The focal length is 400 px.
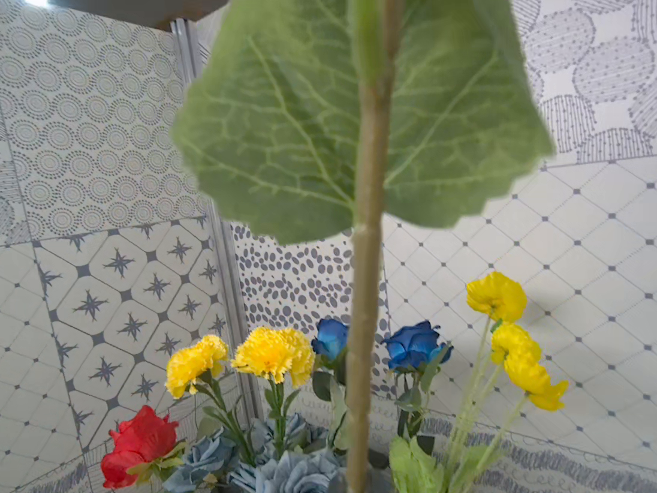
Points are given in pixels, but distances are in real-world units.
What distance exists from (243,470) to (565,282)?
16.59 inches

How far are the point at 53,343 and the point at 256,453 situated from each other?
41.7 centimetres

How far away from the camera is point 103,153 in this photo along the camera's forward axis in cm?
72.1

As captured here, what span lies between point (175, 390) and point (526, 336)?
34.6 centimetres

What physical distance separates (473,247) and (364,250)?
50.4cm

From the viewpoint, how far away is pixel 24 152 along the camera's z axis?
24.99 inches

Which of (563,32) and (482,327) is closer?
(563,32)

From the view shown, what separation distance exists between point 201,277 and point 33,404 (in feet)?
1.11

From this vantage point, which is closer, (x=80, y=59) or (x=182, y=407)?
(x=80, y=59)

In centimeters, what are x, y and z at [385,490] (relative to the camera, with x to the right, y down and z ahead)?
(1.2, 4.9, 8.3)

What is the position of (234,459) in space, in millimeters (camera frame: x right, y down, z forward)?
(-105, 223, 448)

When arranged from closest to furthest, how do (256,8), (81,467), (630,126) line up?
1. (256,8)
2. (630,126)
3. (81,467)

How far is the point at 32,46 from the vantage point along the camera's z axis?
2.121 ft

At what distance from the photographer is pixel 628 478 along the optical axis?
45.6 cm

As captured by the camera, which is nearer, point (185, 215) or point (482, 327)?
point (482, 327)

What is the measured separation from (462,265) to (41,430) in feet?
2.25

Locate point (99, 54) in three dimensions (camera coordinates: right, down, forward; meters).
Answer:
(-0.384, -0.300, 0.718)

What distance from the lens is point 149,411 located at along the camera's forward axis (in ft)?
1.53

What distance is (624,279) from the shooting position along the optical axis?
1.418 feet

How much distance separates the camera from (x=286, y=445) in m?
0.42

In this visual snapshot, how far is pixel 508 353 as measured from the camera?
0.35m

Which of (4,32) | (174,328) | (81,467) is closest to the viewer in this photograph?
(4,32)

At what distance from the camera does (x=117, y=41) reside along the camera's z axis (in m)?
0.74
